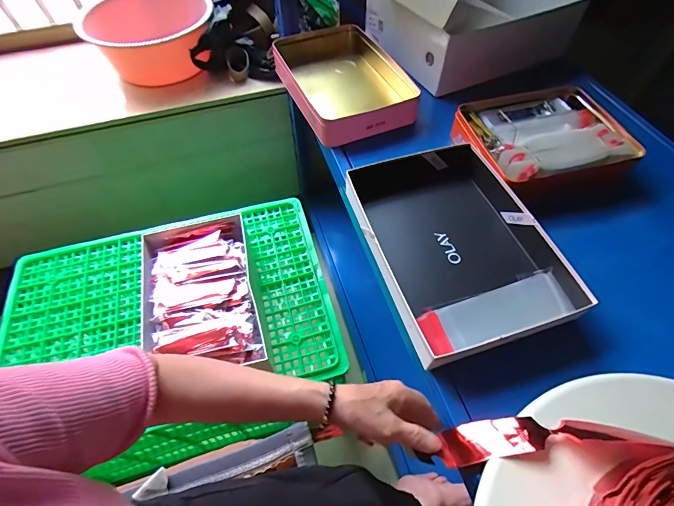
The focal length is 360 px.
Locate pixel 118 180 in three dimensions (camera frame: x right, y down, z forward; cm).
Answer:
(-68.5, -22.7, 113.0)

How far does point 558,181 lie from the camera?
54.6 cm

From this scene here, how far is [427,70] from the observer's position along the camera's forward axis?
732 mm

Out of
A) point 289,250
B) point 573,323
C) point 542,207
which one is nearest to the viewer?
point 573,323

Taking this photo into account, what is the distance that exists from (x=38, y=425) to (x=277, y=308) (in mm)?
524

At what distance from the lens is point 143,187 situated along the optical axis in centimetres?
117.1

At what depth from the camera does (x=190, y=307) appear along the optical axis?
2.117 feet

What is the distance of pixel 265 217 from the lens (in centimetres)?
88.1

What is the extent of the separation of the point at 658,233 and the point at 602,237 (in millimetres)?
85

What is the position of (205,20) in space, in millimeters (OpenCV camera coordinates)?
(-360, -633, 983)

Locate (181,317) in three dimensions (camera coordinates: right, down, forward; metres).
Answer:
(-0.277, 0.115, 0.640)

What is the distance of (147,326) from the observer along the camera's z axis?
26.06 inches

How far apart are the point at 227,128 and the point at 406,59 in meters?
0.579

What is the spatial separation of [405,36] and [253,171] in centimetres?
69.7

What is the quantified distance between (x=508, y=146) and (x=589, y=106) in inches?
9.29

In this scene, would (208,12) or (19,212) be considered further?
(19,212)

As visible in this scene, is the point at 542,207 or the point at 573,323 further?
the point at 542,207

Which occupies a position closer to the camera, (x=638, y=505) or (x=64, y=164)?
(x=638, y=505)

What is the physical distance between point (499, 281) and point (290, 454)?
1.285 ft

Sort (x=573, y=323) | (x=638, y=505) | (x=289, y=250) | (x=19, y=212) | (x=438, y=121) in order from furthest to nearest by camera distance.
(x=19, y=212)
(x=289, y=250)
(x=438, y=121)
(x=573, y=323)
(x=638, y=505)

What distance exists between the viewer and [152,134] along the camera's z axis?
3.376ft

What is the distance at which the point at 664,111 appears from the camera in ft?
4.003

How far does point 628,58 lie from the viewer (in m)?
1.247
